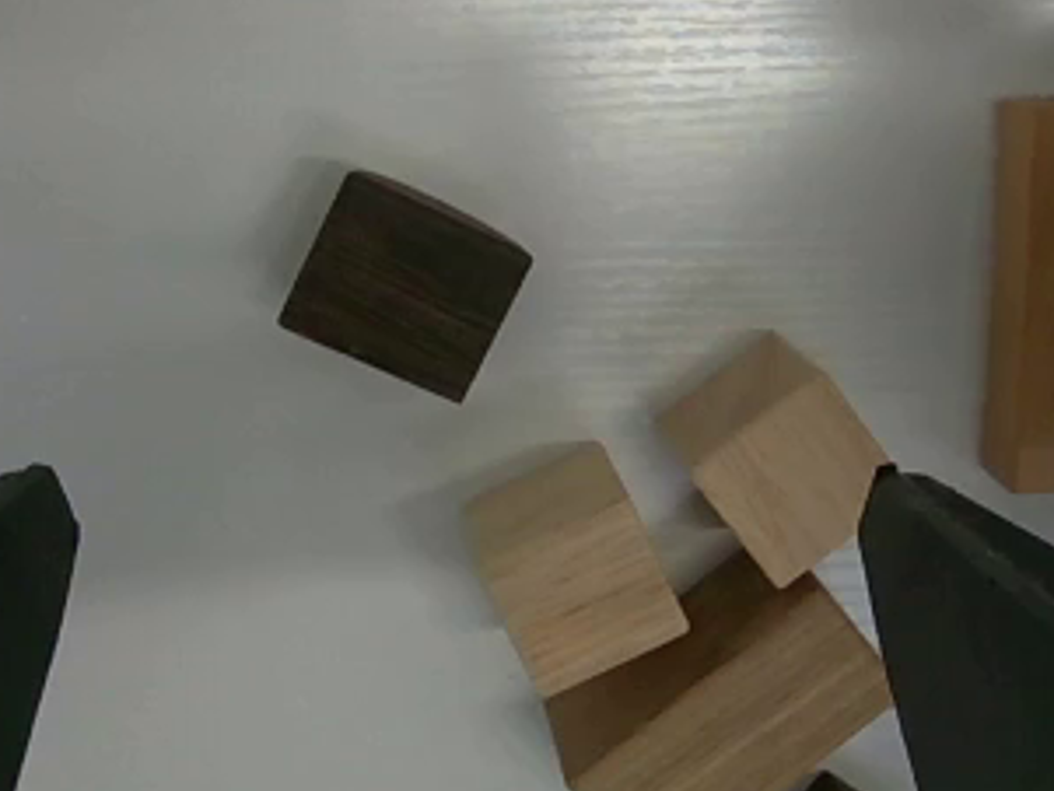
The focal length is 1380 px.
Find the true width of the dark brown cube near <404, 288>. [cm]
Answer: 3.4 cm
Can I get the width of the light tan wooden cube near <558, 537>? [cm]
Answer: 2.9 cm
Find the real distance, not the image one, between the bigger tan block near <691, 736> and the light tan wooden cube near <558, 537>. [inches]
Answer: 1.9 in
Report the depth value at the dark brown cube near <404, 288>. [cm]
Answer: 23.5 cm
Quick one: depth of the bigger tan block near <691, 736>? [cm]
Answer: 25.0 cm
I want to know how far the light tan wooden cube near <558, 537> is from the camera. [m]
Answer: 0.238 m
